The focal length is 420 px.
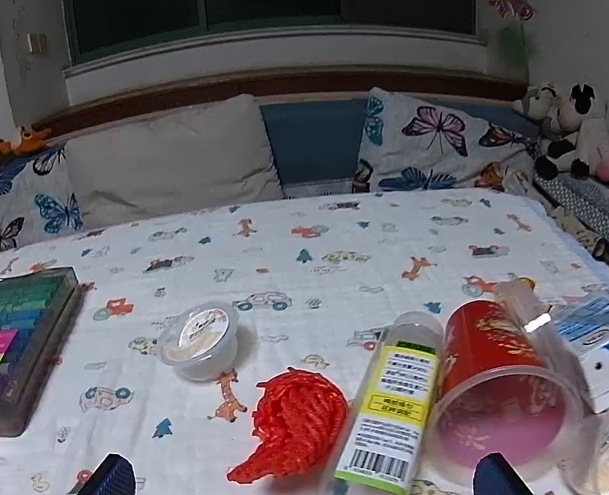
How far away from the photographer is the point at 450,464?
0.223 metres

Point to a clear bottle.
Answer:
(384, 429)

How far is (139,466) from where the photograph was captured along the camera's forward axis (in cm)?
23.2

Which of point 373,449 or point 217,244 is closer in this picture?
point 373,449

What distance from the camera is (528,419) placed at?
21.7cm

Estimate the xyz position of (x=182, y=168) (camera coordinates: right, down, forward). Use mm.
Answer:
(-333, -228, 1116)

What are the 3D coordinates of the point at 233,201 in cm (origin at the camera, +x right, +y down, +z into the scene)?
(-19.4, -13.0, 115.1)

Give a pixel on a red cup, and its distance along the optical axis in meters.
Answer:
(499, 395), 0.235 meters

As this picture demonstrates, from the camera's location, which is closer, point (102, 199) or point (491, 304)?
point (491, 304)

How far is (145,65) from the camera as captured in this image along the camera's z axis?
1.749 meters

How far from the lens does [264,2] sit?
181.4 cm

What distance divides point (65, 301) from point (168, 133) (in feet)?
2.741

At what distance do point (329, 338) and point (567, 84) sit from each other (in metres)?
1.538

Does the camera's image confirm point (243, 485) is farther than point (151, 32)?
No

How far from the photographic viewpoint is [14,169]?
112.0 centimetres

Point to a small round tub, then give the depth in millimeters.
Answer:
(200, 340), 294 millimeters

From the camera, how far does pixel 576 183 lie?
1147 mm

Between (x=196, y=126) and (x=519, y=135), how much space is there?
103.6 cm

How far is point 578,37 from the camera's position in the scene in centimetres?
120.2

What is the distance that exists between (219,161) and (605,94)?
132.6cm
